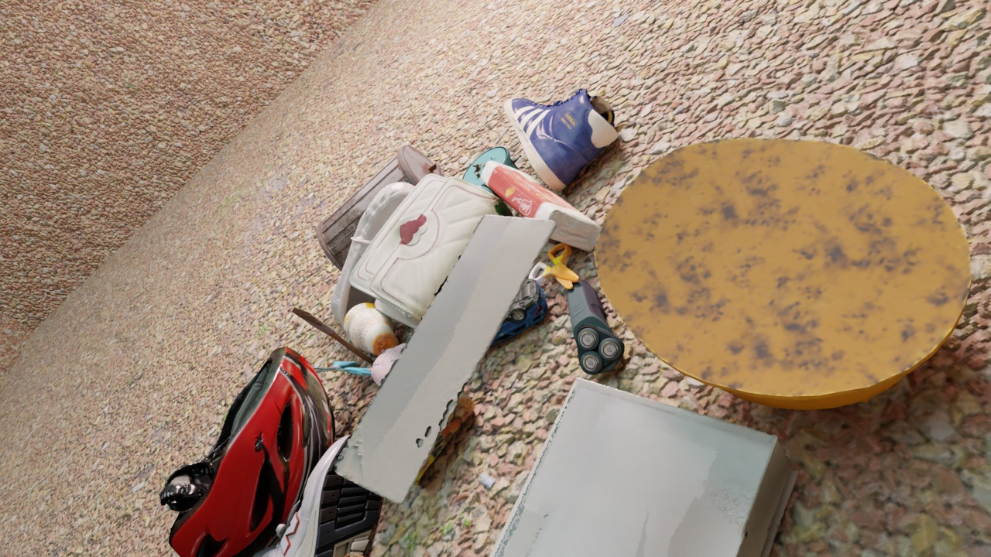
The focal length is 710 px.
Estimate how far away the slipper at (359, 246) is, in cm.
103.7
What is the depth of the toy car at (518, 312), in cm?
82.9
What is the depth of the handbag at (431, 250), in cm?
94.4
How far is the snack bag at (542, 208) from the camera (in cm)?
90.5
